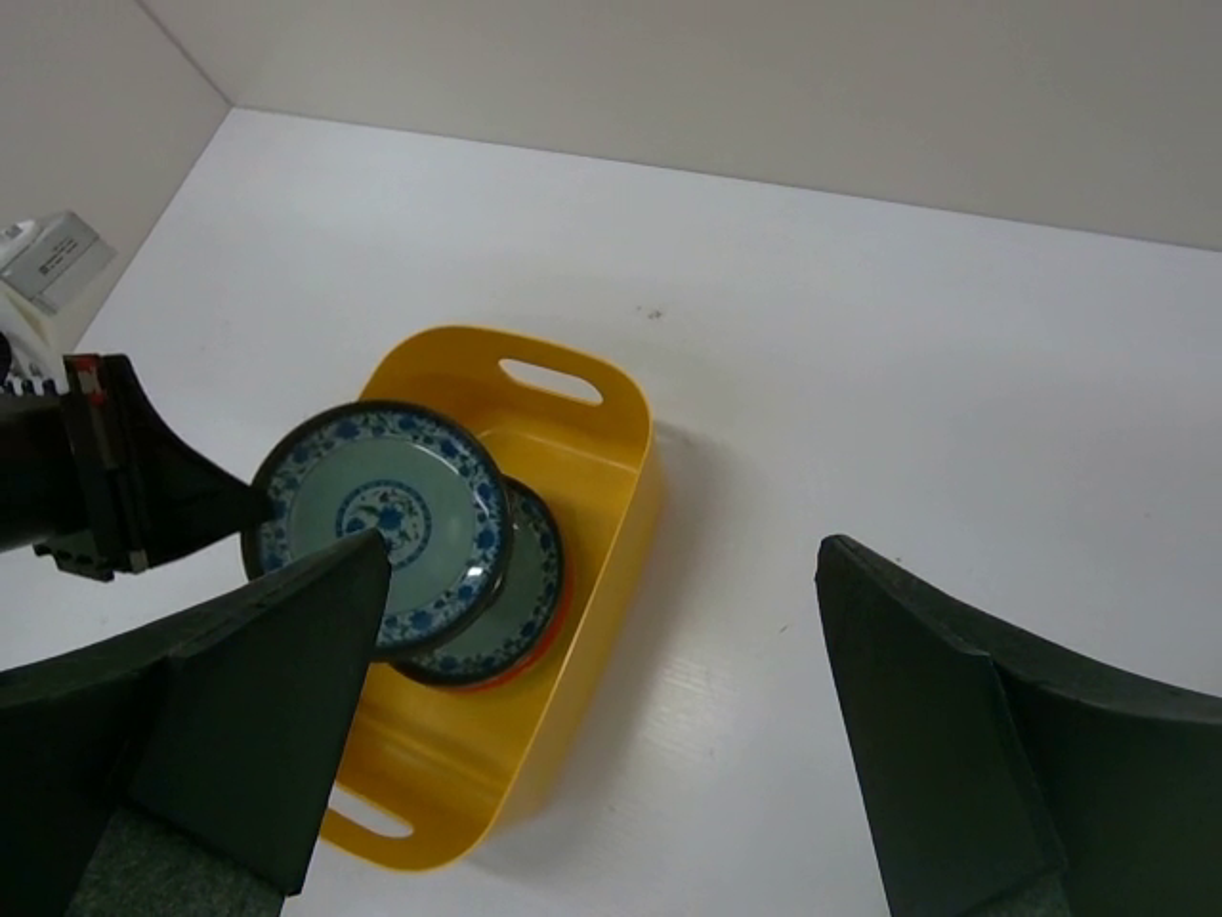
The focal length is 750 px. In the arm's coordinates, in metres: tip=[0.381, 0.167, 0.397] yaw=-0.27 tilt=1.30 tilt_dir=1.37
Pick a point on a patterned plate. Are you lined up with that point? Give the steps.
Patterned plate: at (396, 469)
Where the gripper would land, going straight down: (755, 718)
Offset right in the image ~ -0.194 m
Offset up in the image ~ 0.132 m
Image right, in the arm's axes = (cos(yaw), sin(yaw)) = (cos(-0.27), sin(-0.27)) = (0.964, -0.267)
Image up, in the arm's axes = (-sin(yaw), cos(yaw)) = (0.267, 0.964)
Move = offset right * image right + offset up * image up = -0.194 * (0.964, -0.267) + 0.132 * (0.267, 0.964) = (-0.152, 0.179) m
Target = tip + move = (0.381, 0.167) + (-0.152, 0.179) = (0.229, 0.346) m
Length of the move = sqrt((-0.152)**2 + 0.179**2) = 0.235 m
Lined up (within 0.02 m)? 0.235 >= 0.02, so no
